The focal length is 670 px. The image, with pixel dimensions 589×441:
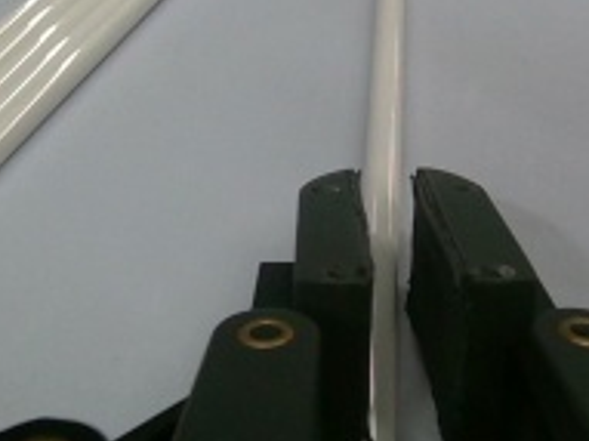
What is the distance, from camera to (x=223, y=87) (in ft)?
0.46

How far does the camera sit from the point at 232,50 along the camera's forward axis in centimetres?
14.3

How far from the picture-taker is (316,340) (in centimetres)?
6.8

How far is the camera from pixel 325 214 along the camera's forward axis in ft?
0.29

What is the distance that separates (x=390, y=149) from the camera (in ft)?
0.40

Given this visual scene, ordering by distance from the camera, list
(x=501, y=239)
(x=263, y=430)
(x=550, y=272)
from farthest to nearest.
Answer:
(x=550, y=272), (x=501, y=239), (x=263, y=430)

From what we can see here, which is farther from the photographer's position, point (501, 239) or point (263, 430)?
point (501, 239)

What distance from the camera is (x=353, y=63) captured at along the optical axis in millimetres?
136

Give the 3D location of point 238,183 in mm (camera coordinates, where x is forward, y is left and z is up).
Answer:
(126, 10, 7)

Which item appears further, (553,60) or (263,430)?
(553,60)

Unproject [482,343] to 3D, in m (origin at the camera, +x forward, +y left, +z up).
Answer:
(0.072, -0.020, -0.013)

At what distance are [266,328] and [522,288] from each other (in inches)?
1.08

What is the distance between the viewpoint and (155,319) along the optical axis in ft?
0.38

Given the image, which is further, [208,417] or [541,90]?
[541,90]

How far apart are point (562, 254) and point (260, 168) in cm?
5.6

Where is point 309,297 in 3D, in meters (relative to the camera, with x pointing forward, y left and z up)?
(0.074, -0.002, -0.008)

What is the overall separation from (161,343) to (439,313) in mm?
53

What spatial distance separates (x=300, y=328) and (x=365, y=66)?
0.259ft

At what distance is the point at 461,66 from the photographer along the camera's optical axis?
0.13m

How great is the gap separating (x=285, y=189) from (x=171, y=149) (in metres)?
0.03

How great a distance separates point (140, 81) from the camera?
0.471 feet

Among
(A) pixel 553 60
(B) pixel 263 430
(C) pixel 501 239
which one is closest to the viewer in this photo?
(B) pixel 263 430
